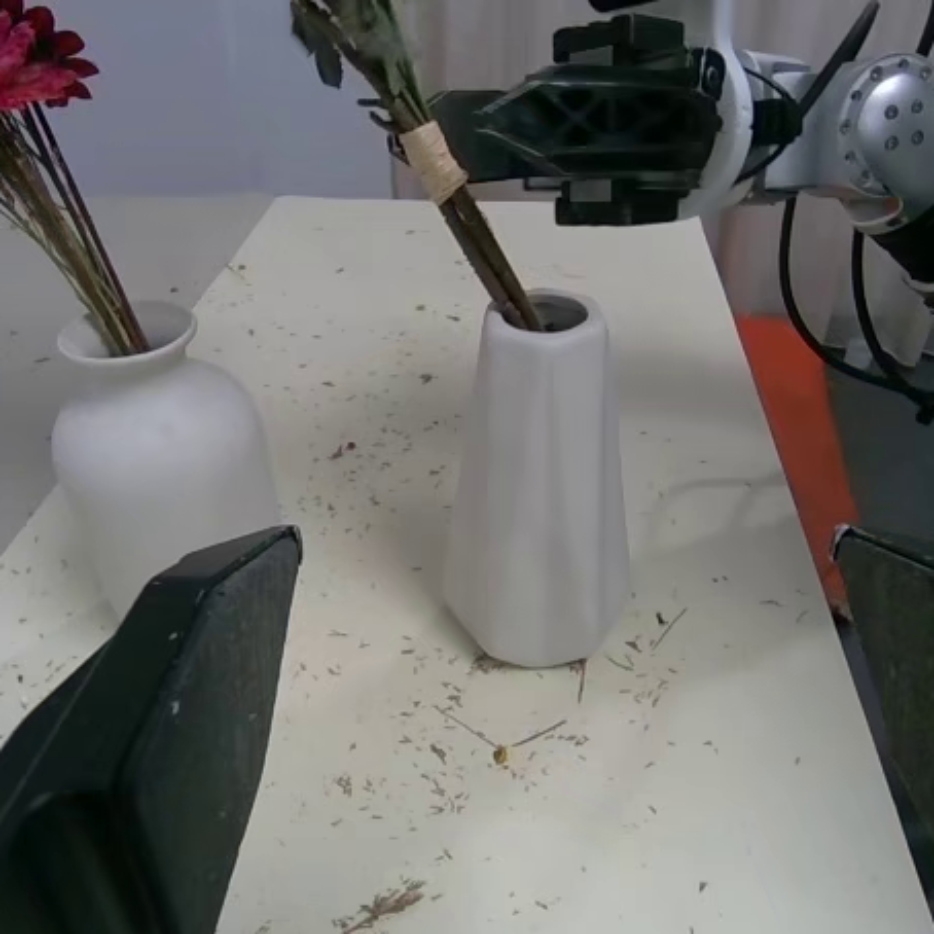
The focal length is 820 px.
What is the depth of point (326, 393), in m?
0.477
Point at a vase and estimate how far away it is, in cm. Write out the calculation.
Position in the image: (161, 447)
Edge pixels: (59, 483), (253, 407)
Apparent size = sqrt((253 - 59)^2 + (483 - 407)^2) = 208 px
True size ≈ 6.9 cm
Depth = focal length * true size / apparent size = 820 * 6.9 / 208 = 27.2 cm
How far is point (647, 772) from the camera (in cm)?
28.7
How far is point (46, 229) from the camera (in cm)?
25.8
